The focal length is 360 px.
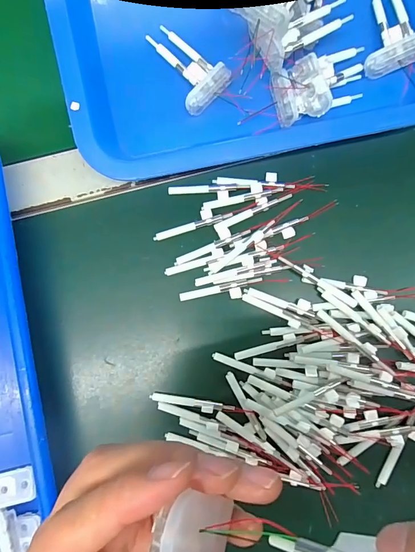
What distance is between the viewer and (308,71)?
240 millimetres

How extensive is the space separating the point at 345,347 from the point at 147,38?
0.262 m

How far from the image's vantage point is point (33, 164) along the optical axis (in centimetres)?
27.7

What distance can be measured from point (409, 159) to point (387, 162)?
0.65 inches

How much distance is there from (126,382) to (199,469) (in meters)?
0.158

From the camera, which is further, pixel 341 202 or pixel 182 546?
pixel 341 202

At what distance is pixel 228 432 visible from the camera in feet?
0.826

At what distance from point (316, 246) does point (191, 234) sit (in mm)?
91

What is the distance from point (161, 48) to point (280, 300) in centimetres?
20.0

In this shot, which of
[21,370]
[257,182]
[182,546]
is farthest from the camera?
[257,182]

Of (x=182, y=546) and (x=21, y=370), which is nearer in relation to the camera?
(x=182, y=546)

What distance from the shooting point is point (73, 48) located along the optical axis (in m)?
0.240

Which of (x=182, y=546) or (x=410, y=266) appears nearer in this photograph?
(x=182, y=546)

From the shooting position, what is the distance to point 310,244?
26.3cm

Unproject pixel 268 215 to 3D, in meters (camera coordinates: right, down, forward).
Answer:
(0.045, -0.044, 0.265)

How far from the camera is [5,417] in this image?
25.6 cm

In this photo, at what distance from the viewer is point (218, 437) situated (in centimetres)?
25.1

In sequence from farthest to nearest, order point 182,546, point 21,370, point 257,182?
point 257,182
point 21,370
point 182,546

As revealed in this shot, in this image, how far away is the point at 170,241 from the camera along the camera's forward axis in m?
0.266

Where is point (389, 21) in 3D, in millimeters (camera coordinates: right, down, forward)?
(128, -180, 257)

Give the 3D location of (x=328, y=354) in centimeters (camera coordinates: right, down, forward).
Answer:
(8.5, 5.5, 25.5)

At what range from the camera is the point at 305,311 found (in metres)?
0.255

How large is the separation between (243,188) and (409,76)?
137 millimetres
